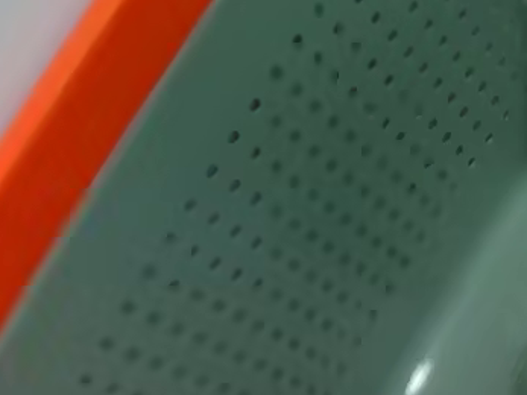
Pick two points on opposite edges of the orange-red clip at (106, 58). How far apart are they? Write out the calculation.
Actual size ≈ 2.2 cm
Edge pixels: (70, 35), (150, 88)
Size in pixels = √((150 − 70)² + (88 − 35)²) = 96 px
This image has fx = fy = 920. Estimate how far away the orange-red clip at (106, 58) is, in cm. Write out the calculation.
Depth = focal length × actual size / size in pixels = 920 × 2.2 / 96 = 21.1 cm
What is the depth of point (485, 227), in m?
0.33
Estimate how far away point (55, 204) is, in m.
0.21
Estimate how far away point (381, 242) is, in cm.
29.7
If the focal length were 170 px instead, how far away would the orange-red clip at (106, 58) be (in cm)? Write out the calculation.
Depth = focal length × actual size / size in pixels = 170 × 2.2 / 96 = 3.9 cm
